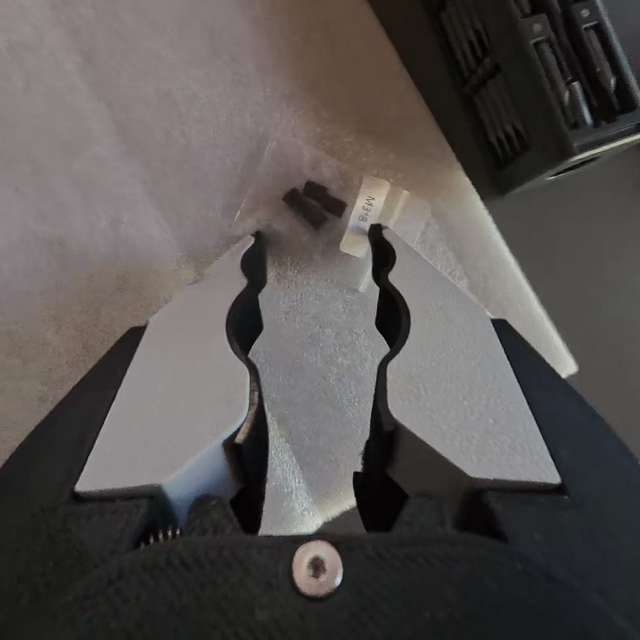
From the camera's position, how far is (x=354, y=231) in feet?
0.511

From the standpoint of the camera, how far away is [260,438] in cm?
15.0

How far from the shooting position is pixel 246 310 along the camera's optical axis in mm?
103

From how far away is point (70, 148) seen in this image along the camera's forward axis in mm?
148

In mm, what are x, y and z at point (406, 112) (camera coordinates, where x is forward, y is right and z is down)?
(158, 34, -83)

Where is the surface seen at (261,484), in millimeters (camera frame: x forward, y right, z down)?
(153, -20, 54)

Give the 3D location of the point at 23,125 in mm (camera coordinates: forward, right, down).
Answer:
(146, -106, -71)

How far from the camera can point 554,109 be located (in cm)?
12.4

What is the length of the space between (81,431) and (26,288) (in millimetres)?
100

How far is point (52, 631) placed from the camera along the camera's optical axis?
0.163 ft

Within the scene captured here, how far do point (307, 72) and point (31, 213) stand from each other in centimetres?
11.3

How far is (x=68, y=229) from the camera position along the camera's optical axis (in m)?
0.148

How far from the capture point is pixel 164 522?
2.70 inches

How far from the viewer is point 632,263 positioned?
0.550 feet
